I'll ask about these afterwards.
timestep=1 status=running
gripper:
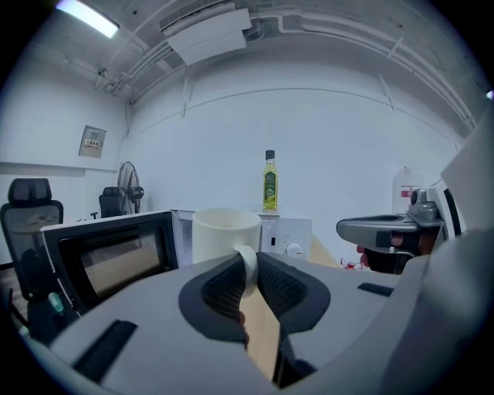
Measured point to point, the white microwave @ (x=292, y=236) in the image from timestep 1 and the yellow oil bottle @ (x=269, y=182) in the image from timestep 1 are 19.4 cm apart.
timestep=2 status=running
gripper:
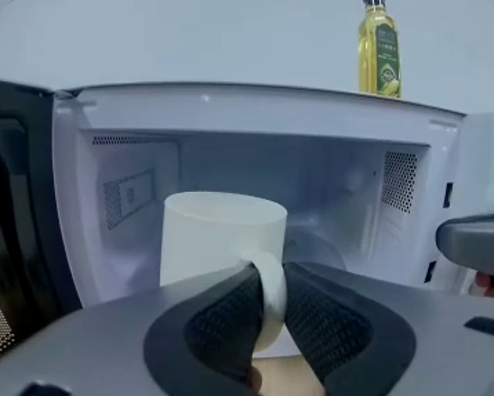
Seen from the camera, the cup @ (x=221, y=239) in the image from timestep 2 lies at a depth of 11.2 cm.
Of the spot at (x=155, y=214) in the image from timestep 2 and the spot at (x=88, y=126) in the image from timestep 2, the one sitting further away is the spot at (x=155, y=214) in the image from timestep 2.
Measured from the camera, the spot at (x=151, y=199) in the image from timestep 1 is 135.7 cm away.
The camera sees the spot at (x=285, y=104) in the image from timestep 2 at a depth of 11.9 cm.
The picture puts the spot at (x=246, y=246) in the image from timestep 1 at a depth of 10.7 cm.
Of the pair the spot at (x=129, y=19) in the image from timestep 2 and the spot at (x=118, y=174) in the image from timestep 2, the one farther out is the spot at (x=129, y=19) in the image from timestep 2.
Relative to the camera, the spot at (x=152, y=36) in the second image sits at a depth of 55.8 cm.
